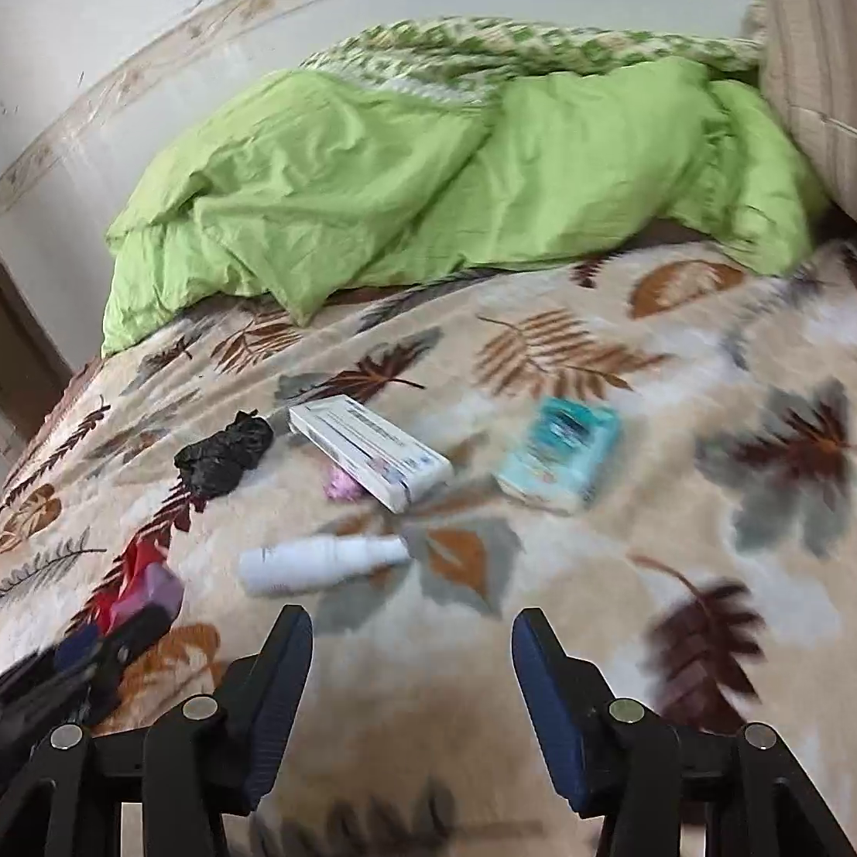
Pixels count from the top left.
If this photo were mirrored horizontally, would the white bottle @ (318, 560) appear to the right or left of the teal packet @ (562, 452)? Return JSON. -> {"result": "right"}
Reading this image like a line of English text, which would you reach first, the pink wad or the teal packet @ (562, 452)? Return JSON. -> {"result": "the pink wad"}
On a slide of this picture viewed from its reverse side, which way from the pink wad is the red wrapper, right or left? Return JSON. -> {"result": "right"}
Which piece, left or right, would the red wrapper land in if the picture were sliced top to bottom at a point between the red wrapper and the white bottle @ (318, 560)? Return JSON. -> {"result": "left"}
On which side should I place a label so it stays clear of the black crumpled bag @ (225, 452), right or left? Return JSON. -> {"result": "right"}
